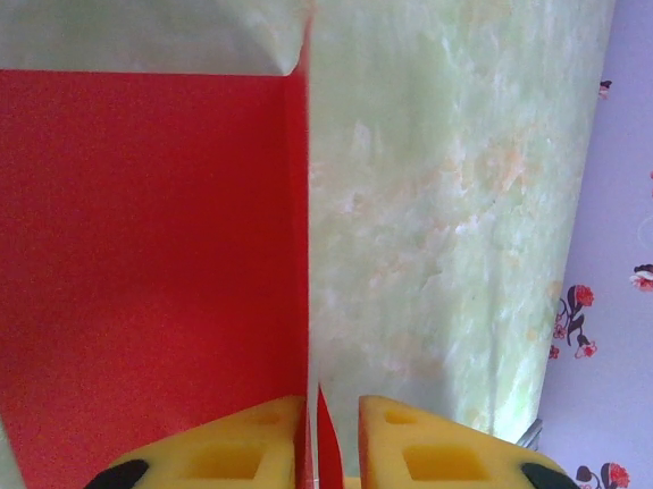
- Euclidean distance to the paper at pixel (134,262) from fingertips: 6 cm
